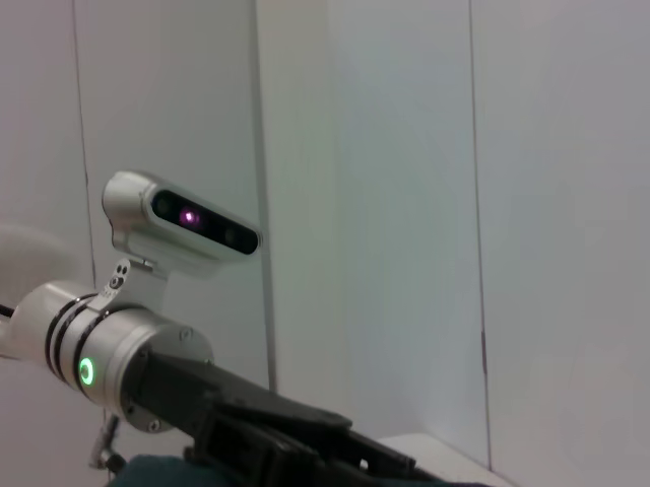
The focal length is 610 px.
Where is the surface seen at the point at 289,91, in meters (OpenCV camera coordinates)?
(-0.073, -0.265, 1.061)

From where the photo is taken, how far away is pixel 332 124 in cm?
91.4

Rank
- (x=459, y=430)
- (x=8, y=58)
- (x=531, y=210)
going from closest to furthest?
(x=531, y=210)
(x=459, y=430)
(x=8, y=58)

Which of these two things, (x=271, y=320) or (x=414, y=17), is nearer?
(x=414, y=17)

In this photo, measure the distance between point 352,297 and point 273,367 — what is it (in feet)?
1.491

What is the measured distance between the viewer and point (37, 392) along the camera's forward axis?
116.6cm

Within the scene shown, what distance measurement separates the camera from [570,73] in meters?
0.491

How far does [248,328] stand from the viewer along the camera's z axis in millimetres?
1288

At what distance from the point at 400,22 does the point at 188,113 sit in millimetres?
597

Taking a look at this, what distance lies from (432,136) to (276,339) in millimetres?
715

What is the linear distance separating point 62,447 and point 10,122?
617mm

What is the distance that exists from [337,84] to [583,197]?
0.480m

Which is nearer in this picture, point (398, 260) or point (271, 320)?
point (398, 260)

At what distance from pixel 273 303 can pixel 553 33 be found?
87.1cm

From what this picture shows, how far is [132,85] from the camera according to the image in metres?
1.153

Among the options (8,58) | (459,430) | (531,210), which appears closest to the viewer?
(531,210)

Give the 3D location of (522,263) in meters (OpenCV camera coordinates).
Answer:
(0.173, 0.016, 0.562)

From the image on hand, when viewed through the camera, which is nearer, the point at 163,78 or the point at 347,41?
the point at 347,41

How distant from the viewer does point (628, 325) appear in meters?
0.462

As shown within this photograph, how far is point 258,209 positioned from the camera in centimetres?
125.9

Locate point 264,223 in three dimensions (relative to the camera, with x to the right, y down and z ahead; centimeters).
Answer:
(-13.8, -4.4, 125.4)

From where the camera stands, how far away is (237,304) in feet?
4.176

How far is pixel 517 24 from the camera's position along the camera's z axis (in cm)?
54.0
